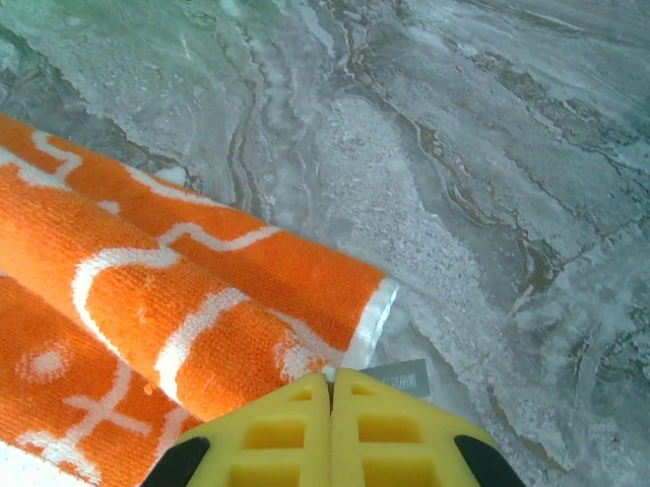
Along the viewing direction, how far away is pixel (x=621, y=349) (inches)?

7.0

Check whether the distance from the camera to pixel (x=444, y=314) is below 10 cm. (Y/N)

N

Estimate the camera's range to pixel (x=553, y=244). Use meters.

0.206

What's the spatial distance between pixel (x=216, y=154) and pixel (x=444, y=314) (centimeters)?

15.1

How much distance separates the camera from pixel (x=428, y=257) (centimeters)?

19.8

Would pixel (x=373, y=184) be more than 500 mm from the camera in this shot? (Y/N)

N

